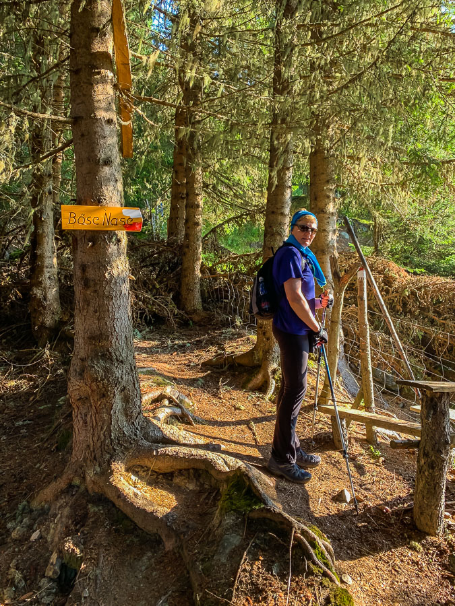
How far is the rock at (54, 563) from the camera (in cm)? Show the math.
Endpoints: (57, 551), (48, 577)
True span ≈ 21.7 cm
Apparent span = √((57 − 48)² + (577 − 551)²) = 28 px
Focal length ≈ 390 px
Distance from the camera = focal length × true span / apparent span = 390 × 21.7 / 28 = 302.2 cm
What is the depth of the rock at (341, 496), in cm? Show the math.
Endpoints: (331, 498), (350, 497)
True span ≈ 17.8 cm
Apparent span = √((350 − 331)² + (498 − 497)²) = 19 px
Distance from the camera = focal length × true span / apparent span = 390 × 17.8 / 19 = 365.4 cm
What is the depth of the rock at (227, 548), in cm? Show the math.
Endpoints: (236, 534), (215, 560)
True span ≈ 23.9 cm
Apparent span = √((236 − 215)² + (560 − 534)²) = 33 px
Distance from the camera = focal length × true span / apparent span = 390 × 23.9 / 33 = 282.5 cm
